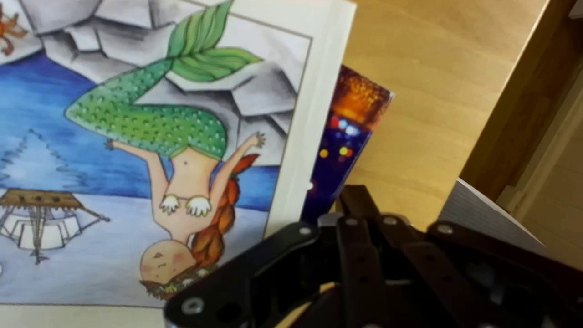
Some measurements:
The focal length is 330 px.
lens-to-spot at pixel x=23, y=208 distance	4.8 in
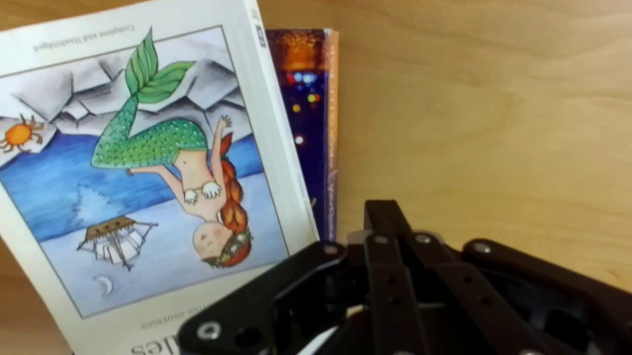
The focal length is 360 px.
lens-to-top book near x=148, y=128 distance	6.0 in
